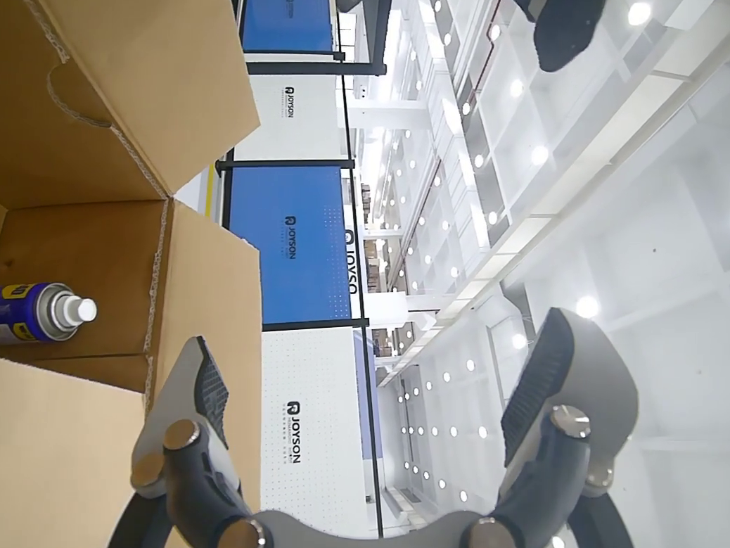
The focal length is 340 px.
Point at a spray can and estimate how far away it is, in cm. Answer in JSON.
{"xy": [19, 313], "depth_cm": 22.9}
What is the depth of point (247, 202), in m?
2.762
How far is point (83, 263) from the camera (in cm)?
28.4
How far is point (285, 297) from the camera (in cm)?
255.5
